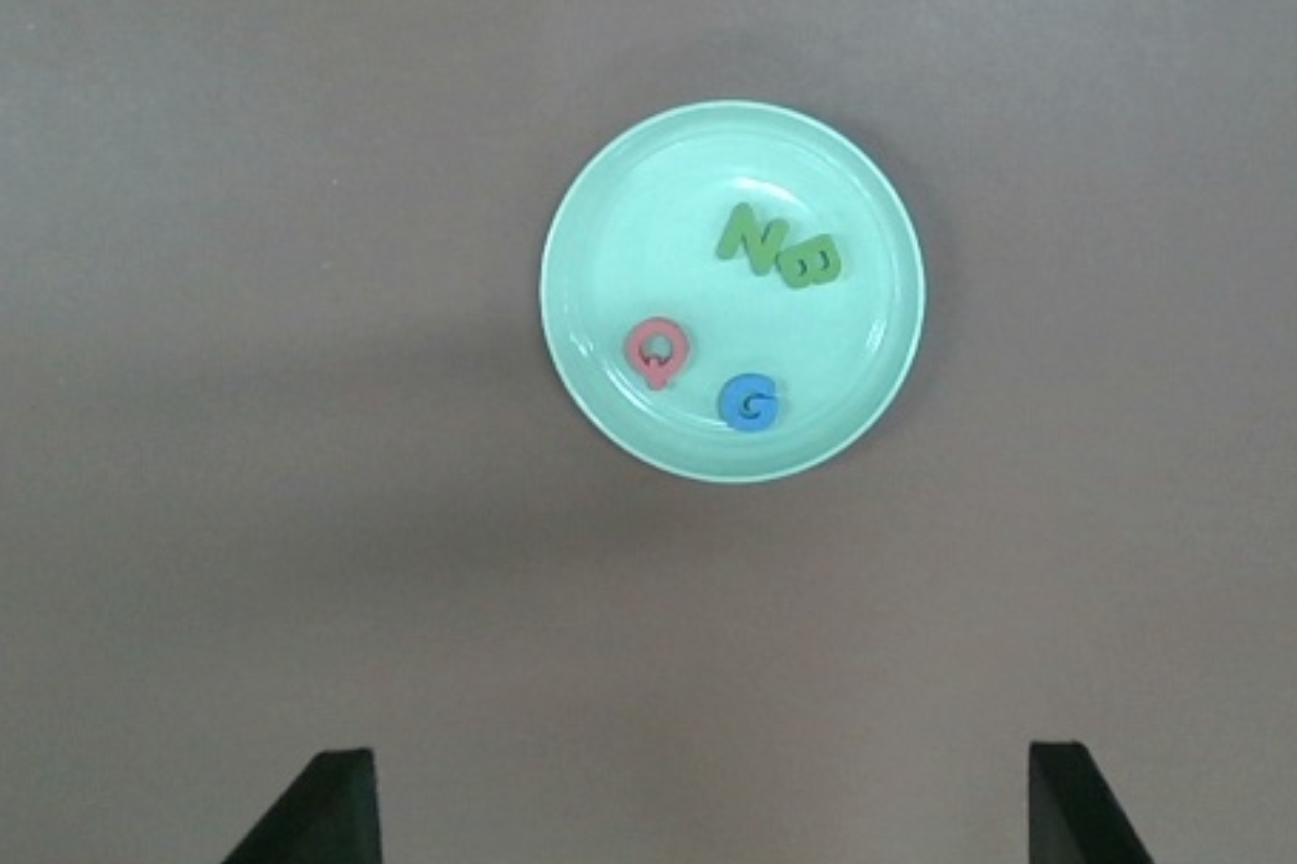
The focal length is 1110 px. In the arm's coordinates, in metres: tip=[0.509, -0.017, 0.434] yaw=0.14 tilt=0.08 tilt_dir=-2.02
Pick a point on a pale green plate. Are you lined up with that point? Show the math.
Pale green plate: pixel (642, 232)
Where the gripper would land: (784, 326)
Offset right in the image ≈ -0.074 m
Offset up in the image ≈ 0.052 m
Image right, in the arm's axes = (cos(yaw), sin(yaw)) = (cos(0.14), sin(0.14)) = (0.990, 0.140)
Image up, in the arm's axes = (-sin(yaw), cos(yaw)) = (-0.140, 0.990)
Move = offset right × image right + offset up × image up = -0.074 × (0.990, 0.140) + 0.052 × (-0.140, 0.990) = (-0.081, 0.041) m
New position = tip + move = (0.509, -0.017) + (-0.081, 0.041) = (0.428, 0.024) m
Length of the move = √((-0.081)² + 0.041²) = 0.091 m
Lined up (within 0.02 m)? 0.091 ≥ 0.02, so no
